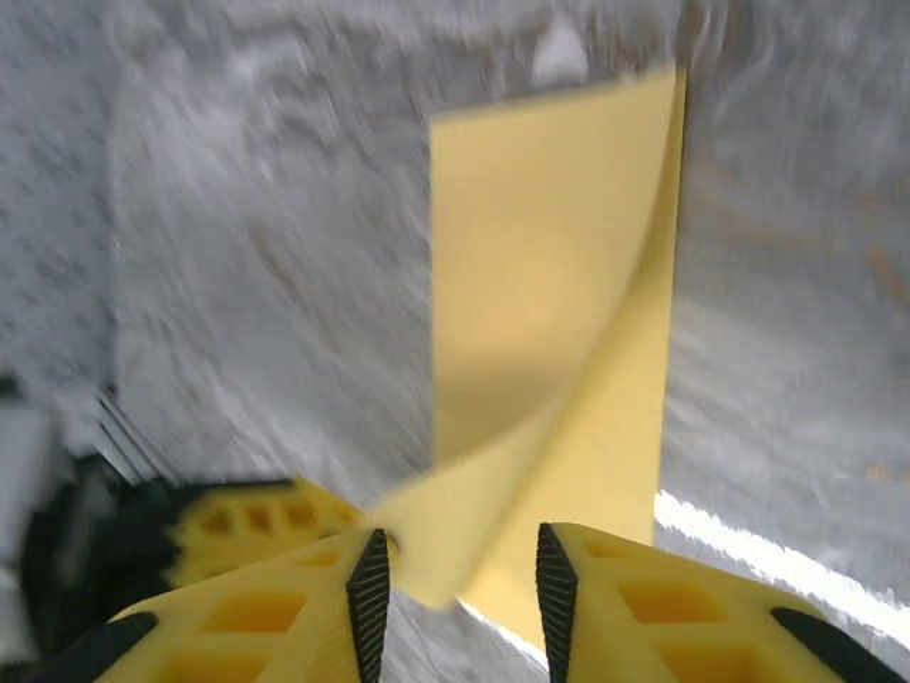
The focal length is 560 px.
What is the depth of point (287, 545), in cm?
16.8
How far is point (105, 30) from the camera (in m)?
0.51
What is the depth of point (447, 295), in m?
0.22
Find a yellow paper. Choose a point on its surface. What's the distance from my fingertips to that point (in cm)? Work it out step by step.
Where the fingertips would meet: at (463, 552), depth ≈ 9.3 cm
Yellow paper: at (558, 188), depth ≈ 17.9 cm
Ahead = object depth − fingertip depth = 17.9 − 9.3 = 8.6 cm
Right of the fingertips ≈ 3.1 cm
Down from the fingertips ≈ -8.5 cm
Distance = √(ahead² + right² + down²) = √(8.6² + 3.1² + (-8.5)²) = 12.5 cm
